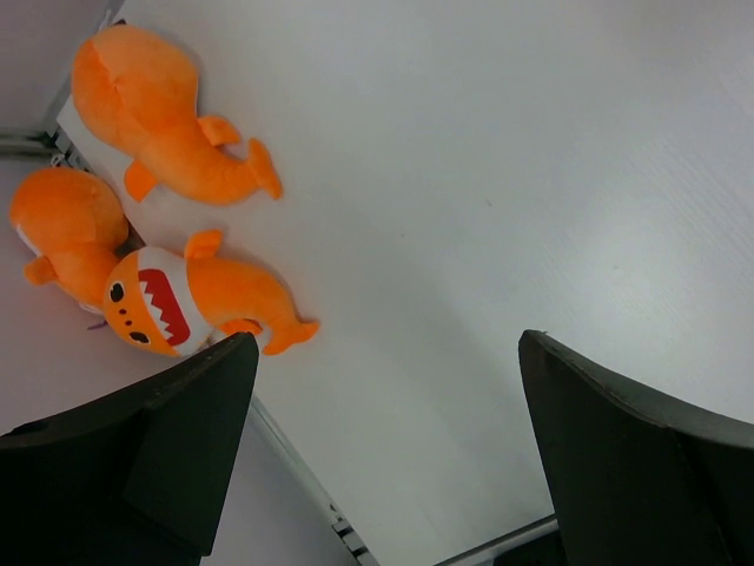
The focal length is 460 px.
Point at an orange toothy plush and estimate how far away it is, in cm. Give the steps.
Pixel: (66, 215)
Edges: (46, 282), (86, 173)
Apparent size = sqrt((86 - 46)^2 + (282 - 173)^2) = 116 px
Physical size: about 13.2 cm
Depth = focal length * physical size / apparent size = 460 * 13.2 / 116 = 52.3 cm
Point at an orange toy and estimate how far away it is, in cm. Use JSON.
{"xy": [134, 83], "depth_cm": 41.6}
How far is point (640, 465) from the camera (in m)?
0.077
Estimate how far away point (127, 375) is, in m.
0.519
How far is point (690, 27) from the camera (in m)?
0.327
